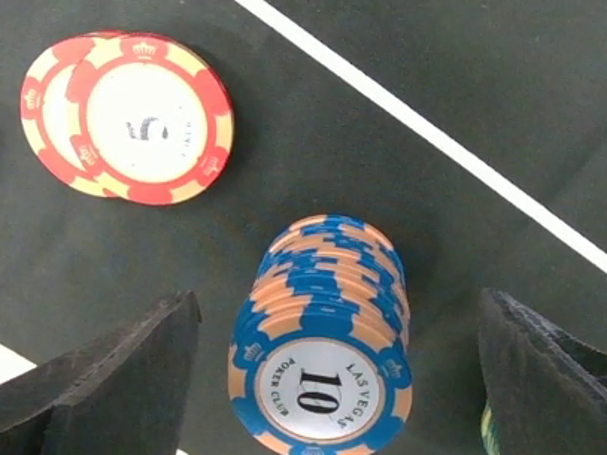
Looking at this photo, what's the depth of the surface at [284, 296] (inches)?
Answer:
Depth: 5.5 inches.
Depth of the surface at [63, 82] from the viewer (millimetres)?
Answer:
Somewhere near 156 millimetres.
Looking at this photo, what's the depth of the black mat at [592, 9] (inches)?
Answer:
5.7 inches or so.
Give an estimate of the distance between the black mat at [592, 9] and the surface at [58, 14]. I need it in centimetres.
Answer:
Roughly 12.7 centimetres.
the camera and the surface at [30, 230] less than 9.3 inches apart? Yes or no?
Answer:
Yes.
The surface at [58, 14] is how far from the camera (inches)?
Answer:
Somewhere near 6.4 inches.
